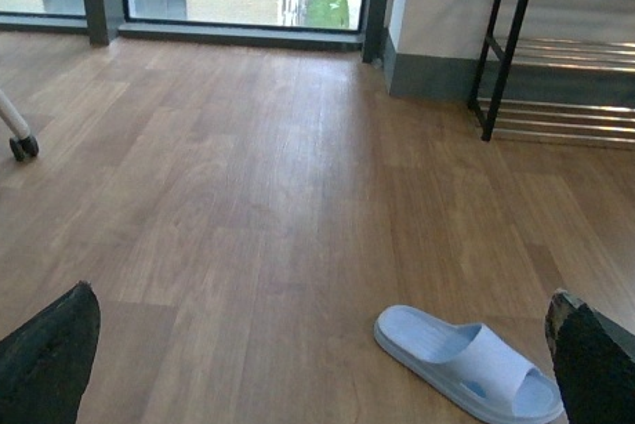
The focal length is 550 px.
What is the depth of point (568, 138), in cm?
121.1
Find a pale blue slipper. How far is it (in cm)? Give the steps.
Position in the image: (464, 359)
Endpoints: (447, 395), (493, 333)
Size in the image = √((493 - 447)² + (395 - 333)²) = 77 px
Real size ≈ 9.4 cm
Distance = focal length × real size / size in the image = 550 × 9.4 / 77 = 67.1 cm
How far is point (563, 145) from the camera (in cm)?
118.5
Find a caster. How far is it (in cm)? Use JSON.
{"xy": [25, 148], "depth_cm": 109.8}
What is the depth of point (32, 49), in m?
1.675
